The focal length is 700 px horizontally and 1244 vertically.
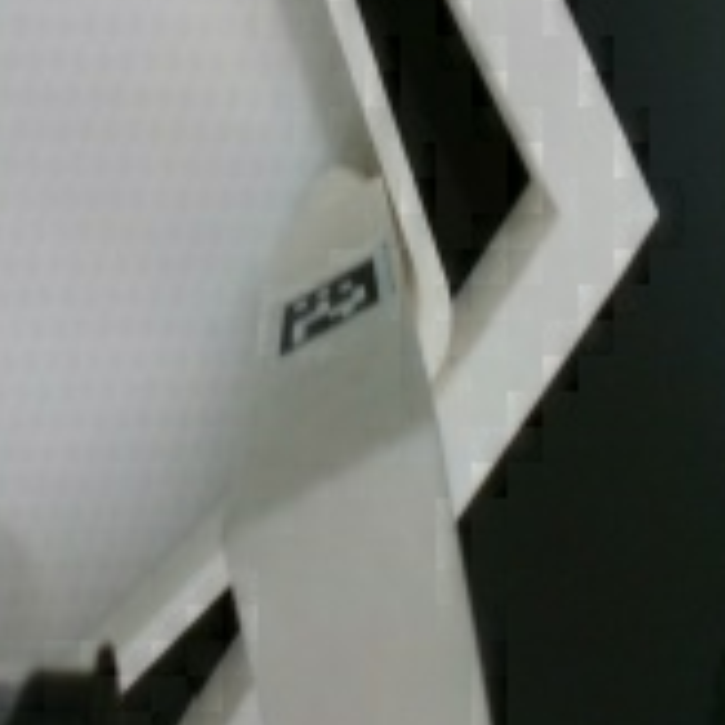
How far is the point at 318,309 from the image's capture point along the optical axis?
5.54 inches

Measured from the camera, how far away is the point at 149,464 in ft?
0.750

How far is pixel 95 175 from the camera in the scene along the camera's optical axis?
0.695ft

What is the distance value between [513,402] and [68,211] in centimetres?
13.6

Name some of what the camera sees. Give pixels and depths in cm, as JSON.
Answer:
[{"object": "panel", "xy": [68, 260], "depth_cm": 21.6}, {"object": "standing leg", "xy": [349, 527], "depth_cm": 9.4}]

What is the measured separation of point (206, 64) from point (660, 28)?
137 millimetres

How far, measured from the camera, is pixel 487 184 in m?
0.219

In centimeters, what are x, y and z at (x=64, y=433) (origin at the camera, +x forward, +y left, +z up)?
(22.5, 9.5, -1.3)

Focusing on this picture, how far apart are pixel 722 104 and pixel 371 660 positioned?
6.99 inches

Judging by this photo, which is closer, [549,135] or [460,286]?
[549,135]

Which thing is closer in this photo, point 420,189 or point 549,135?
point 549,135

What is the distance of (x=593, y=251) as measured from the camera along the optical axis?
196 mm

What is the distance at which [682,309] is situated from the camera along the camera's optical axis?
0.755 ft

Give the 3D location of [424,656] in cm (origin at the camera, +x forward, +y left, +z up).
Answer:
(10.0, -0.9, -2.3)

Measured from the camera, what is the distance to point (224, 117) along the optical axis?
0.691ft

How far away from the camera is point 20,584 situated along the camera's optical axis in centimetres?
23.3

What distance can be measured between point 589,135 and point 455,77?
0.042 meters

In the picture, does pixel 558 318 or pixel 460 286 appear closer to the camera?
pixel 558 318
